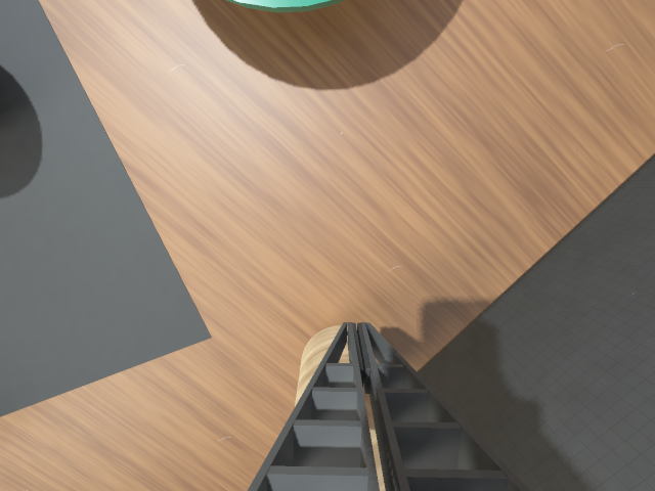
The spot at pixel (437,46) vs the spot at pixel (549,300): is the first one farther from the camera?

nope

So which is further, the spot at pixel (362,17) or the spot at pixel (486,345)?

the spot at pixel (486,345)

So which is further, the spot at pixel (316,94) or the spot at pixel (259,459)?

the spot at pixel (259,459)

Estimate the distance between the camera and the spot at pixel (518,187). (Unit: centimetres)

16.7 cm

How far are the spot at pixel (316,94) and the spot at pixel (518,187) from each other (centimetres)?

11.9 cm

